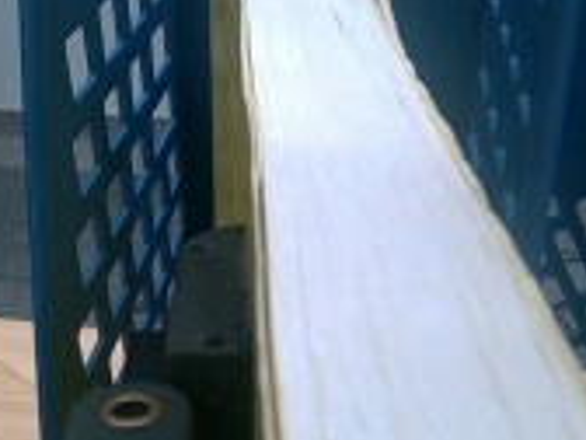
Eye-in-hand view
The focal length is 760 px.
Query: What's the difference between how far the spot at pixel (127, 50) is and how far the spot at pixel (95, 410) is from the camera? Reply in plain English.
Result: With the spot at pixel (95, 410) set to zero depth, the spot at pixel (127, 50) sits at 9.1 cm.
Query: How far is the spot at pixel (50, 228) from the spot at pixel (95, 410)? Reply in plain English.
Result: In the real scene, the spot at pixel (50, 228) and the spot at pixel (95, 410) are separated by 6.4 cm, point to point.
Query: Is the spot at pixel (47, 354) less than 30 cm out from the lens? True or false?
Result: True.
Query: Looking at this photo, what's the depth of the spot at pixel (158, 40)? Reply in plain English.
Result: Measured from the camera, the spot at pixel (158, 40) is 19.7 cm away.
Query: How far is the spot at pixel (78, 197) from me, looking through this camera? Reply in plain English.
Result: The z-distance from the camera to the spot at pixel (78, 197) is 14.6 cm.
